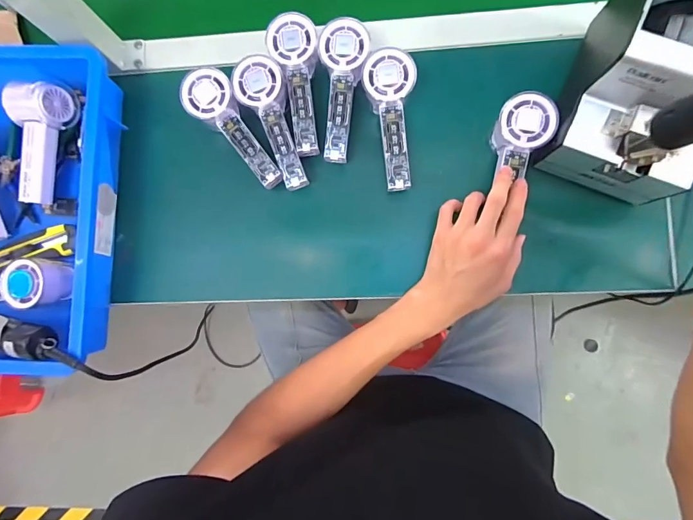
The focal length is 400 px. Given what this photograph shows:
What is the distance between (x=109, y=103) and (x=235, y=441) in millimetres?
417

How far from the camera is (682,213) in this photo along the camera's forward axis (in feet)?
1.517

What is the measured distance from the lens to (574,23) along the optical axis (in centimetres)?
49.1

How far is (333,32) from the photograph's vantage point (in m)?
0.445

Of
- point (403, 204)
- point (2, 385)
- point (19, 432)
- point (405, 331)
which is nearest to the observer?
point (405, 331)

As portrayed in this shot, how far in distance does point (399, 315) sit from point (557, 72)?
0.347m

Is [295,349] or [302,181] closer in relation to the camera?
[302,181]

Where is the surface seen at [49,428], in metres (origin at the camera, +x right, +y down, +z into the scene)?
(-1.120, 0.638, 1.482)

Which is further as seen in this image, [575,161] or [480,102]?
[480,102]

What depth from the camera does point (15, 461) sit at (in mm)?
1488

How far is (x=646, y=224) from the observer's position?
473 millimetres

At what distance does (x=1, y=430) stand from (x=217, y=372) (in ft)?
2.946

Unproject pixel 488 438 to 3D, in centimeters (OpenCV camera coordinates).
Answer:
(15.5, 19.6, 44.6)

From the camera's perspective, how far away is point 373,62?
43.7 cm

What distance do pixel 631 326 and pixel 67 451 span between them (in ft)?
6.576

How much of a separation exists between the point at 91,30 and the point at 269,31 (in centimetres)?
21.7

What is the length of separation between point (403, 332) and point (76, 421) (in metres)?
1.643

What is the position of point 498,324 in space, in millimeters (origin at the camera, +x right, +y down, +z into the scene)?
(240, 101, 644)

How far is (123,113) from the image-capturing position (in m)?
0.517

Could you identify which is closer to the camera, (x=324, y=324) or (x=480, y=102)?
(x=480, y=102)

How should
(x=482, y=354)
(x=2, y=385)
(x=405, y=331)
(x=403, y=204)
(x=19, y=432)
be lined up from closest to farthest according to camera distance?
1. (x=405, y=331)
2. (x=403, y=204)
3. (x=482, y=354)
4. (x=2, y=385)
5. (x=19, y=432)

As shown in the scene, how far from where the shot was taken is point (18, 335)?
1.404 ft

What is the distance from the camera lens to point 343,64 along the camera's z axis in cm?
45.0
